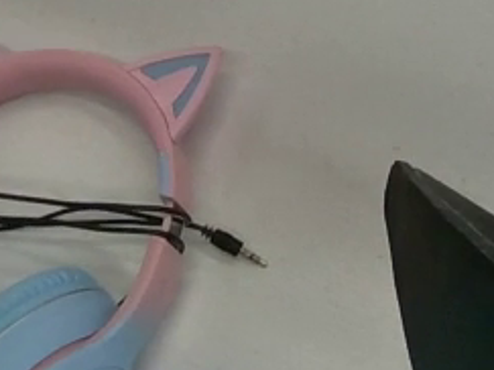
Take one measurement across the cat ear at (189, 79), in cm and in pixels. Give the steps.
Physical size ≈ 3.8 cm
Opposite edges: (156, 100), (220, 60)
Size in the image = √((220 - 156)² + (100 - 60)²) = 75 px
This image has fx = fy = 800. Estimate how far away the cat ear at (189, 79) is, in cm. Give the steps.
Depth = focal length × physical size / size in the image = 800 × 3.8 / 75 = 40.5 cm
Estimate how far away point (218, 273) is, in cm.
38.2
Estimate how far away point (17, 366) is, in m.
0.314
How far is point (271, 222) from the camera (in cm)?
38.5
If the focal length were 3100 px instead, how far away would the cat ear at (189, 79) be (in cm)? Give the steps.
Depth = focal length × physical size / size in the image = 3100 × 3.8 / 75 = 157.1 cm
